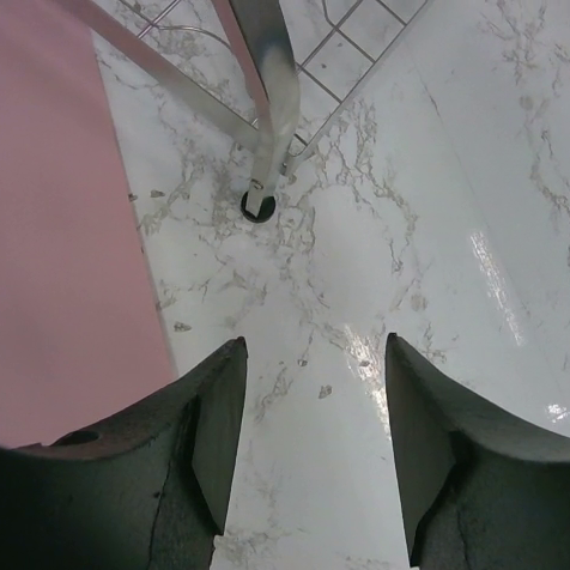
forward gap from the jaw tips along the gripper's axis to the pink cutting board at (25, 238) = 127 millimeters.
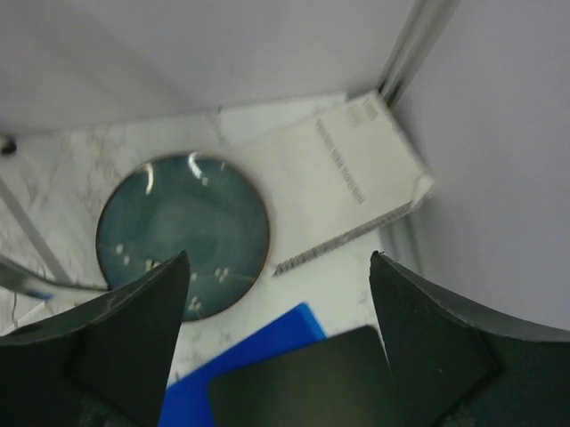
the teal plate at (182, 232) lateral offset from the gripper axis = 125 millimeters to the left.
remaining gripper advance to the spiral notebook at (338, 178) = 259 millimeters.
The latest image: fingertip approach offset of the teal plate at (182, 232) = 193 millimeters.
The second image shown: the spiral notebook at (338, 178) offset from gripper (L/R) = 78 millimeters to the right.
